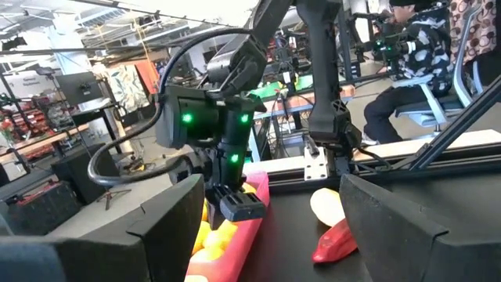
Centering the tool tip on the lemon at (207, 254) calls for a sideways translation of 7.2 centimeters to the left.
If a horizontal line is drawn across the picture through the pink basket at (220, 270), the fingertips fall above it.
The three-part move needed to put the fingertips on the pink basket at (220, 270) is 5.3 centimeters to the left, 22.1 centimeters down and 16.3 centimeters forward.
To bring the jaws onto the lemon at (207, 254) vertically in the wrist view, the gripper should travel 20.8 centimeters down.
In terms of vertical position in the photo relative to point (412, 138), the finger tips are further down.
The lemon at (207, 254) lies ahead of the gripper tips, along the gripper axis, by 17.7 centimeters.
